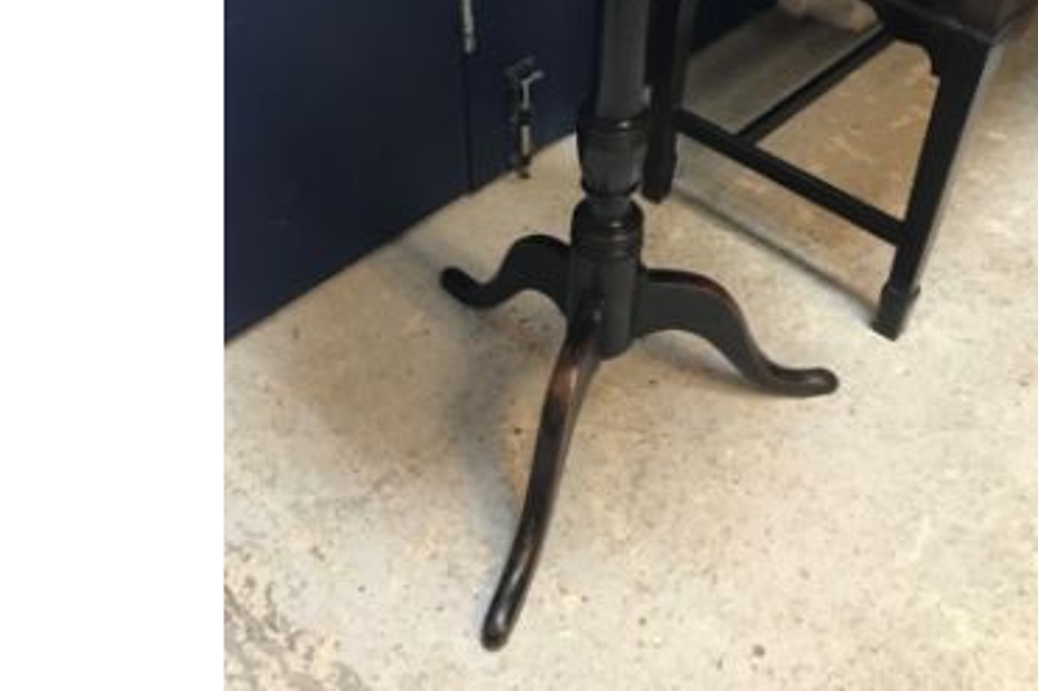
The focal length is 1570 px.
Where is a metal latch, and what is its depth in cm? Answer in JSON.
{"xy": [521, 110], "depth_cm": 196.2}
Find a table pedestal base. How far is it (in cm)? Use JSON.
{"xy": [605, 286], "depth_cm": 156.9}
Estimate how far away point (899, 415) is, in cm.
172.5
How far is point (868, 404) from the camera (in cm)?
173.7
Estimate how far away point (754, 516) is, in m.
1.602
